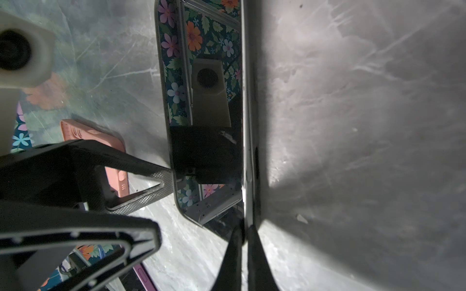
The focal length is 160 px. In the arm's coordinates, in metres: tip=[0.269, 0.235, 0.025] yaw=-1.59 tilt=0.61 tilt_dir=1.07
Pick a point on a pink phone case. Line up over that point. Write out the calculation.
Pink phone case: pixel (75, 130)
Where the gripper would land: (251, 221)
Offset right in the image ~ -0.273 m
Offset up in the image ~ 0.037 m
Image right, in the arm's axes = (cos(yaw), sin(yaw)) = (cos(-1.59), sin(-1.59)) = (-0.019, -1.000)
Image up, in the arm's axes = (-sin(yaw), cos(yaw)) = (1.000, -0.019)
Move = offset right * image right + offset up * image up = -0.273 * (-0.019, -1.000) + 0.037 * (1.000, -0.019) = (0.042, 0.272) m
New position = tip + move = (0.269, 0.235) + (0.042, 0.272) = (0.311, 0.507) m
Distance to move = sqrt(0.042**2 + 0.272**2) = 0.275 m
Lined up to begin with (within 0.02 m)? 0.275 >= 0.02, so no
